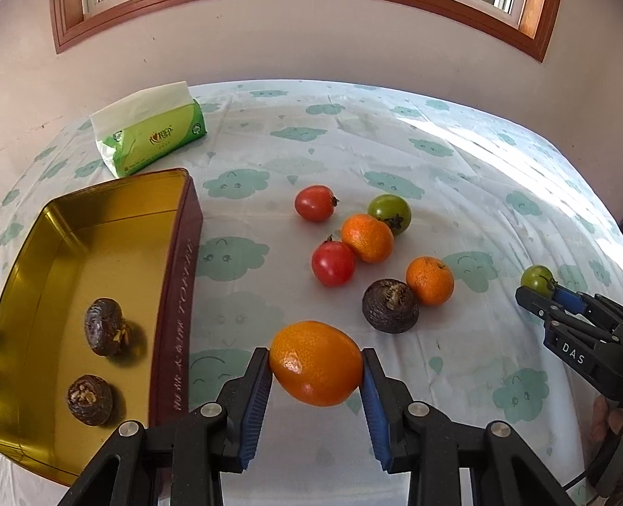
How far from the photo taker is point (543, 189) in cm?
35.0

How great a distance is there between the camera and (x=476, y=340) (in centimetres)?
18.4

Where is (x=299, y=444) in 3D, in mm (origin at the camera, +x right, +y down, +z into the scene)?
(-8, 110, 136)

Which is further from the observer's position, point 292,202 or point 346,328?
point 292,202

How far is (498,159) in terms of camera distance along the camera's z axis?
381 mm

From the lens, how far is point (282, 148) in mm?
324

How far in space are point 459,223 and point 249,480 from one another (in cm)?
28.8

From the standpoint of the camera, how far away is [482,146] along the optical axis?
1.324 ft

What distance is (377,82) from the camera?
69.7 cm

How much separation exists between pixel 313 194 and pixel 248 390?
17.8cm

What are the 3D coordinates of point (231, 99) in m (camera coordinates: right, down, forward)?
(-0.139, -0.272, 0.433)

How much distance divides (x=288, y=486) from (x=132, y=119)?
0.38 meters

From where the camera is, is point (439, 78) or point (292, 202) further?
point (439, 78)

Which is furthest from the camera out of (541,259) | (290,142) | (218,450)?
(290,142)

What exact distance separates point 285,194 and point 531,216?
314 millimetres

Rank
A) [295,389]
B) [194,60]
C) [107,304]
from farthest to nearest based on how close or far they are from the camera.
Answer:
1. [194,60]
2. [107,304]
3. [295,389]

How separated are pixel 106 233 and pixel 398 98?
545 millimetres

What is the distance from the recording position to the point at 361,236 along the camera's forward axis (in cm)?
19.8

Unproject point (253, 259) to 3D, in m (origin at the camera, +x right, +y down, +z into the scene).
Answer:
(-0.045, 0.005, 0.218)

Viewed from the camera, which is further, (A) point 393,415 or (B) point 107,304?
(B) point 107,304

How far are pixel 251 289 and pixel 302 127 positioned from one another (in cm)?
26.0

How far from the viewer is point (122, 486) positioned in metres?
0.04

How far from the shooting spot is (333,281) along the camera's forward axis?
0.19m
